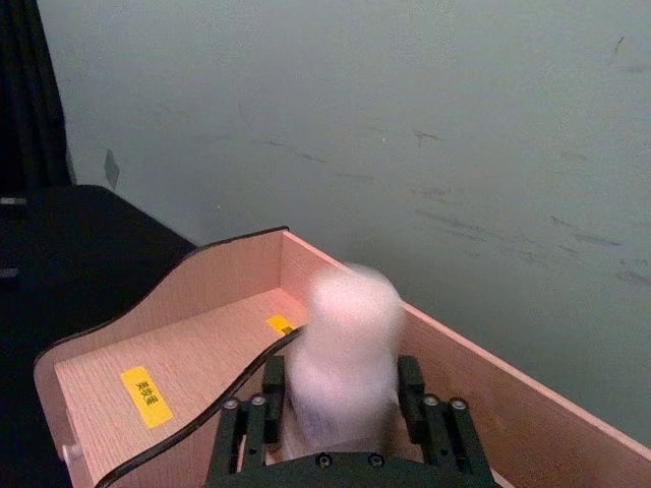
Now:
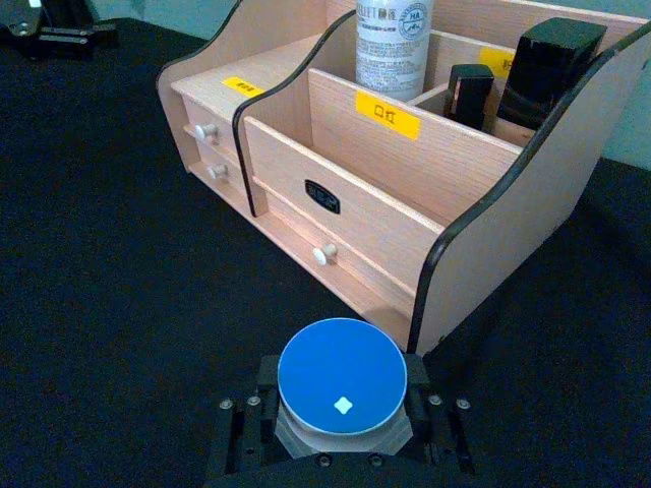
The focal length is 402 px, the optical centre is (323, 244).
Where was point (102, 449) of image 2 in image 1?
out of view
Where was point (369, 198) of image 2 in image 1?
out of view
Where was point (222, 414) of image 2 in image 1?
on the gripper
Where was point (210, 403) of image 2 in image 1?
out of view
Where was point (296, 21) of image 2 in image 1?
[242, 281]
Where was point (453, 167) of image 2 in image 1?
out of view
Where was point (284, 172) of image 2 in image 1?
out of view
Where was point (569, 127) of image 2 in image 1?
out of view
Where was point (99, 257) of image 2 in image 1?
out of view
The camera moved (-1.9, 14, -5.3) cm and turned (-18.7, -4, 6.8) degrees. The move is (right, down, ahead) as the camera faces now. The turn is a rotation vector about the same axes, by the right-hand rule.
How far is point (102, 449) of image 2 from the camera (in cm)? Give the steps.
Same point in image 1: out of view, so can't triangulate
Depth ≈ 20.4 cm
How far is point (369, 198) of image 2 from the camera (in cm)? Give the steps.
Same point in image 1: out of view, so can't triangulate
Depth ≈ 19.7 cm
